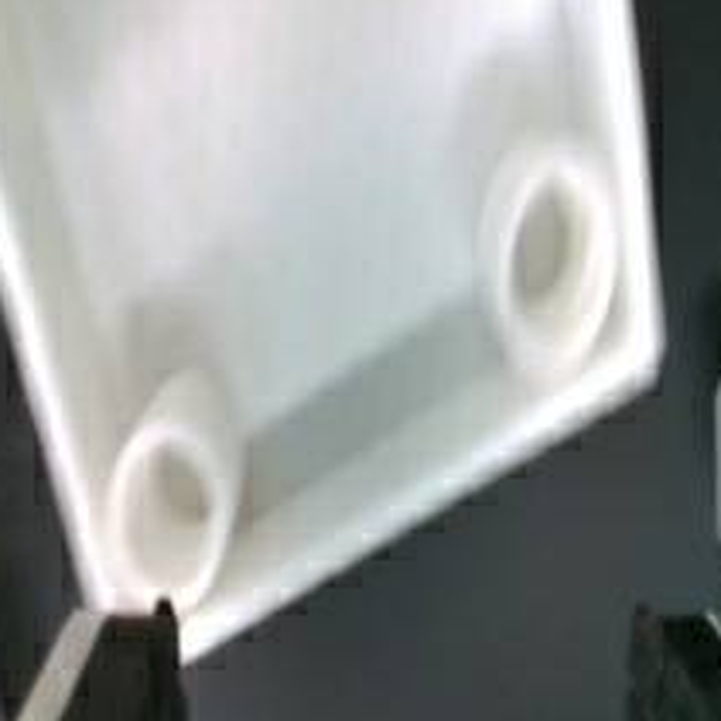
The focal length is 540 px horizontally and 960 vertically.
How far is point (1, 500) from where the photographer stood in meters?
0.179

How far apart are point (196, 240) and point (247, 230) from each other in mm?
16

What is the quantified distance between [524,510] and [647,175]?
74 millimetres

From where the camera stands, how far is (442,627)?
0.636ft

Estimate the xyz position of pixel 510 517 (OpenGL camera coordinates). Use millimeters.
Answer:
(53, -31, -188)

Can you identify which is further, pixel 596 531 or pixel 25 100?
pixel 596 531

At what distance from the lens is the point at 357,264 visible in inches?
6.72

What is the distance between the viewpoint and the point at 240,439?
0.573ft

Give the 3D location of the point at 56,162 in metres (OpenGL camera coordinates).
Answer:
(-0.087, 0.032, -0.157)

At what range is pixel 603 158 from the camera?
6.73 inches

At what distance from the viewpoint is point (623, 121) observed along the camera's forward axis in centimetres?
16.8

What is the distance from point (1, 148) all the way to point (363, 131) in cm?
9.6

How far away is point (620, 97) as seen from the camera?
0.167m

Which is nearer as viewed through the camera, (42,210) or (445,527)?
(42,210)

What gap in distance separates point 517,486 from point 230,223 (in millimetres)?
108

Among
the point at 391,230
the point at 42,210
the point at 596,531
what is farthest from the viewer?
the point at 596,531

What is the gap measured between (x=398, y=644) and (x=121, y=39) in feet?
0.466

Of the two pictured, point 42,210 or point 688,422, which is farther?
point 688,422

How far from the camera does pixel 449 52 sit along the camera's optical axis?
163 millimetres

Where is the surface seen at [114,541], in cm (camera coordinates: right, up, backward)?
(-6.3, -2.6, -14.0)

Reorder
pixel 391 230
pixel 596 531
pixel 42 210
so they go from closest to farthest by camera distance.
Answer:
pixel 42 210 → pixel 391 230 → pixel 596 531

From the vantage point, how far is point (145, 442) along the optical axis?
141mm

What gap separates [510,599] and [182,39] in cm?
15.1
